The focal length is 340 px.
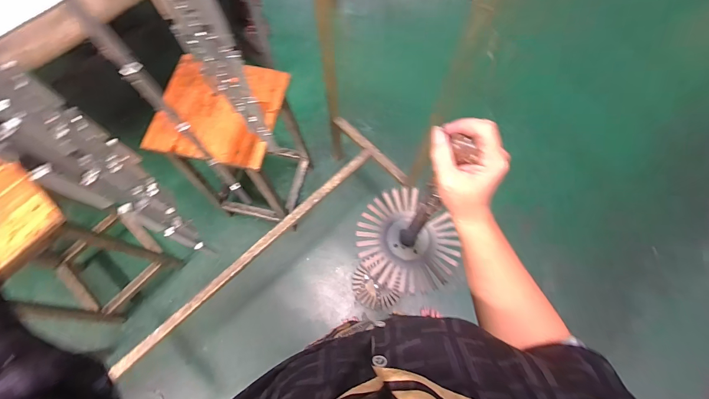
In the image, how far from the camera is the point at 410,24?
1972 mm

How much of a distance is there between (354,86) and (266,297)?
1036mm

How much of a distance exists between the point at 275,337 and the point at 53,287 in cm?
93.8

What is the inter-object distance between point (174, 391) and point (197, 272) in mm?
439

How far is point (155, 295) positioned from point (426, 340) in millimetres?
1365

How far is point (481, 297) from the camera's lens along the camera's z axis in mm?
400

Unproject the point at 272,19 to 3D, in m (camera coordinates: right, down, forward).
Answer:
(-0.459, -1.008, 1.913)

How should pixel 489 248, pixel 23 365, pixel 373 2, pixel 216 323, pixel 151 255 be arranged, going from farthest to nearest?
1. pixel 373 2
2. pixel 216 323
3. pixel 151 255
4. pixel 489 248
5. pixel 23 365

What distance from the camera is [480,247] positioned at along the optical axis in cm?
38.1

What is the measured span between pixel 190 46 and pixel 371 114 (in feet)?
3.866

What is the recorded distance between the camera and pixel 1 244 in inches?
30.51

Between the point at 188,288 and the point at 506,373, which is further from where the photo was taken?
the point at 188,288

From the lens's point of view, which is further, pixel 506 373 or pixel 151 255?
pixel 151 255

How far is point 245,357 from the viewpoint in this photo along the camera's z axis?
1.228 meters

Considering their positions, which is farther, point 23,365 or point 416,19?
point 416,19

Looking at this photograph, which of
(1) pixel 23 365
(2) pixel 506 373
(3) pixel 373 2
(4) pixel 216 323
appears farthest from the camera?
(3) pixel 373 2

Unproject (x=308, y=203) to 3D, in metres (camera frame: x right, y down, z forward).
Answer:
(-0.152, 0.015, 1.119)

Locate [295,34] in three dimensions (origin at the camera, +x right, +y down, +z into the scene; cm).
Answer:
(-31.8, -89.3, 184.6)

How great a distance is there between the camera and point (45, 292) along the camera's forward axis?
1357 millimetres

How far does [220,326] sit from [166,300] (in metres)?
0.238

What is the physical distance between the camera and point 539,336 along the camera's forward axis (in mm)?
378

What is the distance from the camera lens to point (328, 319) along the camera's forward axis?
4.450 feet

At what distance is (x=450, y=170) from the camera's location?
34.1 centimetres
